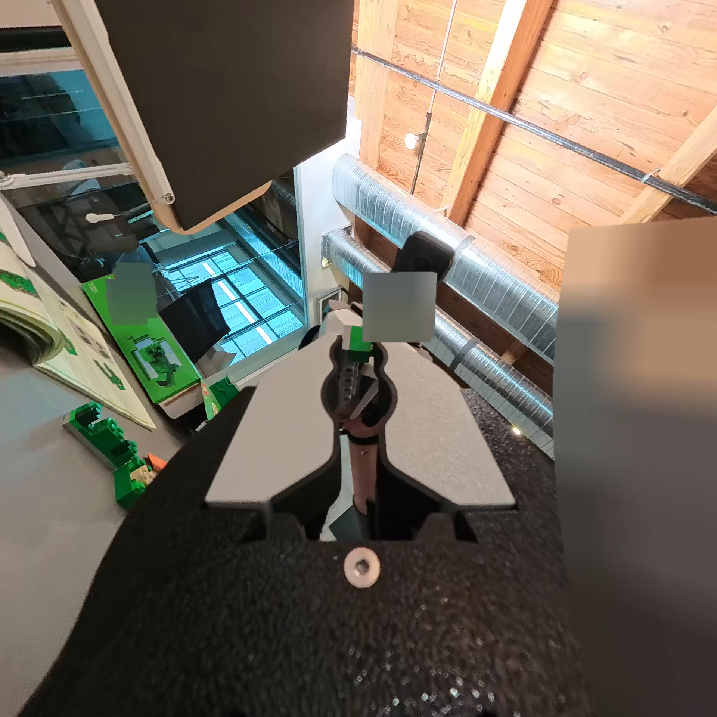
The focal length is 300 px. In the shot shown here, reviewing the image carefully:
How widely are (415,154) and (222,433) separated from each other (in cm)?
362.7

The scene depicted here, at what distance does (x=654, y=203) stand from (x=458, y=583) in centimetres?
254.7

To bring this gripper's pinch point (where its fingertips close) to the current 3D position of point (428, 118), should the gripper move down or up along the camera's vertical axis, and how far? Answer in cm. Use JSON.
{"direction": "up", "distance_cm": 207.8}

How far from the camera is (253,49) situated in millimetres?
401

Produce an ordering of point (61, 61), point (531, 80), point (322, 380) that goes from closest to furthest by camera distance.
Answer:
point (322, 380)
point (531, 80)
point (61, 61)

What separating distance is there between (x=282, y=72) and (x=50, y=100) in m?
3.647

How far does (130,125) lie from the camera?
0.324 m

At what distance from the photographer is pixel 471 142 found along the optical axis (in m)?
2.278

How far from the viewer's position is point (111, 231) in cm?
300.0

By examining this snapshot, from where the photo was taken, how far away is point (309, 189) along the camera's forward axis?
3068 mm

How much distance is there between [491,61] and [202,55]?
2443 mm

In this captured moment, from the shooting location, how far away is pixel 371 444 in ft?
1.012

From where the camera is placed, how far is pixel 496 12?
2010mm

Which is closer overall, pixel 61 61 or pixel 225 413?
pixel 225 413

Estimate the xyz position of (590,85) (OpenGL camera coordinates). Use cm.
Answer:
(143.3, 168.6, -185.7)

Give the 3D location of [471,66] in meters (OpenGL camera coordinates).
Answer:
(0.851, 2.202, -2.266)

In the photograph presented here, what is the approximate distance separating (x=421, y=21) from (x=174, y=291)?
4209 millimetres

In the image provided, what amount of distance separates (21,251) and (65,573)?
0.366m

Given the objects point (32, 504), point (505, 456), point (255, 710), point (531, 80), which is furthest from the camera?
point (531, 80)

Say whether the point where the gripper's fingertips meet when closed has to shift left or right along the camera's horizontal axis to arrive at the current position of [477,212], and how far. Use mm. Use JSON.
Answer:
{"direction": "right", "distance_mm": 1121}

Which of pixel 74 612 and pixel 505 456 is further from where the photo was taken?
pixel 74 612

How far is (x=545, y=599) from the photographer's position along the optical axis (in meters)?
0.046

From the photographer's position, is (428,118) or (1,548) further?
(428,118)

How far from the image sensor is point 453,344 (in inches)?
115.49

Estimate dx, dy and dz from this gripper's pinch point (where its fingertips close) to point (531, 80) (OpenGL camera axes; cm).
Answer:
(117.8, 189.1, -190.9)

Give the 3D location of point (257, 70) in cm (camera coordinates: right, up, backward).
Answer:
(-14.2, 40.2, -42.0)

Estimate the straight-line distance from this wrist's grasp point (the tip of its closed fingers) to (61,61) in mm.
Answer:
3882
